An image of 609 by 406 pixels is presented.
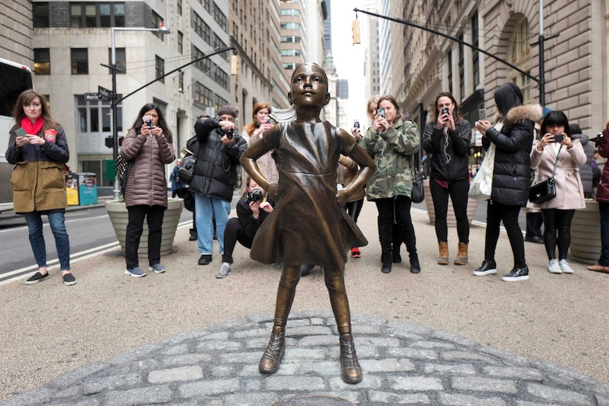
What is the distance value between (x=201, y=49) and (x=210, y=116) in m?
40.0

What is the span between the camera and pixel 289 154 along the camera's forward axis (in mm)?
2727

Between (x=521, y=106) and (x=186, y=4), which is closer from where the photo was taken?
(x=521, y=106)

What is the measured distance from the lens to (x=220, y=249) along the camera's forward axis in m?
6.30

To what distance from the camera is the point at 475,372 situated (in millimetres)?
2695

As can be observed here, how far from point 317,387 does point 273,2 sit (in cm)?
8346

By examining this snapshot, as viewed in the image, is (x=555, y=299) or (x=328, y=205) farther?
(x=555, y=299)

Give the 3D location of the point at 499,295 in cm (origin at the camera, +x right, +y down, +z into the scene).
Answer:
(192, 91, 450)

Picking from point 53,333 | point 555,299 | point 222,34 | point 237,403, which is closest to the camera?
point 237,403

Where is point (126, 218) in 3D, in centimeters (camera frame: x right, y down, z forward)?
(-249, 22, 637)

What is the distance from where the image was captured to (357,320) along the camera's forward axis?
3695mm

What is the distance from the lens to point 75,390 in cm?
254

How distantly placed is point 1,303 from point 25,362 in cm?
181

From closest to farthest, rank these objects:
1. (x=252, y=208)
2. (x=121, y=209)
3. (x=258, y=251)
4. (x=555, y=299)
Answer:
1. (x=258, y=251)
2. (x=555, y=299)
3. (x=252, y=208)
4. (x=121, y=209)

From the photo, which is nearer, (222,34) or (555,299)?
(555,299)

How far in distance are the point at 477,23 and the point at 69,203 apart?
24739mm

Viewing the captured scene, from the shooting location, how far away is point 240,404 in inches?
91.2

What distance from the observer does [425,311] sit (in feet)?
13.2

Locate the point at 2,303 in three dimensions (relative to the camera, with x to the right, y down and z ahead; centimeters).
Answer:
(-293, 97, 442)

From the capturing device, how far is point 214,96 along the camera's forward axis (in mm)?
46688

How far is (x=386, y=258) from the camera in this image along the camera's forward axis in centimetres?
572

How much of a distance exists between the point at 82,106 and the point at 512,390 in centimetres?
3514

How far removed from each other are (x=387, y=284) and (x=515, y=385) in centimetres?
249
